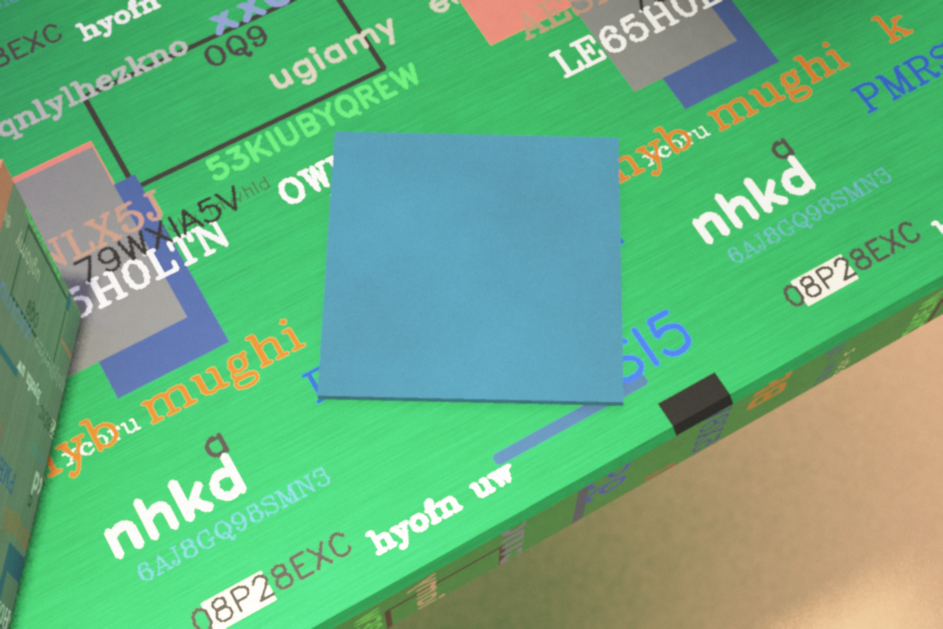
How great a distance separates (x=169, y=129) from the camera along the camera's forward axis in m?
0.415

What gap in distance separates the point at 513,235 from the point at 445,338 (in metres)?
0.033

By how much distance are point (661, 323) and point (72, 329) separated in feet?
0.466

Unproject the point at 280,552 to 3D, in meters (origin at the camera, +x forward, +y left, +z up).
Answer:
(0.369, 0.044, -0.054)

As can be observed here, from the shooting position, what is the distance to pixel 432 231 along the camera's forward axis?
40.1 cm

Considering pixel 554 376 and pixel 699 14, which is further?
pixel 699 14

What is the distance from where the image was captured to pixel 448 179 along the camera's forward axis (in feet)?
1.335

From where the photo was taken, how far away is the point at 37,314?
358 mm

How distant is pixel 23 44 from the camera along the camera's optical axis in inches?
16.77

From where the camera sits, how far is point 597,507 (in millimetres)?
401

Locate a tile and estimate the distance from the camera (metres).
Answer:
(473,270), 0.396 metres

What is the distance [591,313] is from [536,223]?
1.09 inches

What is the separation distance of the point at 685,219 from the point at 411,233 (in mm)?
69

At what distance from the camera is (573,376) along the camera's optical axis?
0.385 meters

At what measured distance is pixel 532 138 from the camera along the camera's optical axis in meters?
0.412

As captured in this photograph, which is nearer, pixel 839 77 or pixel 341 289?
pixel 341 289

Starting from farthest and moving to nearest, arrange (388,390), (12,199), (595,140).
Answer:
(595,140) > (388,390) > (12,199)

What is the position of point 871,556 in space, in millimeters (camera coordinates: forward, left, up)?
(1258, -312, -189)
